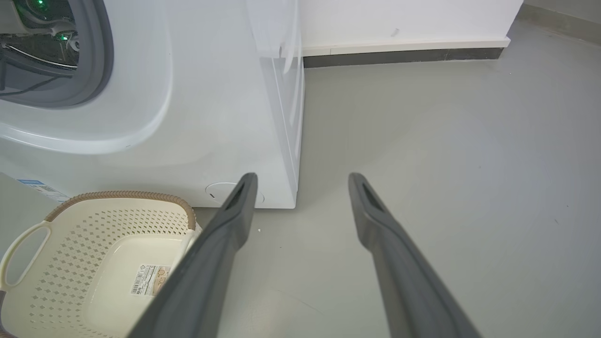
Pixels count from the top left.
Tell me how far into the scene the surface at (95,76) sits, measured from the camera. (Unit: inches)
11
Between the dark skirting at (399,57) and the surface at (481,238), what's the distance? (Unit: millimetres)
635
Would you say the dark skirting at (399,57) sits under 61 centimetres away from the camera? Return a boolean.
False
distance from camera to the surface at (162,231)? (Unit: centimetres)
50
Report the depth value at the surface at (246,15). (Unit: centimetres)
19
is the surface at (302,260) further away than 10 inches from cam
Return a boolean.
True
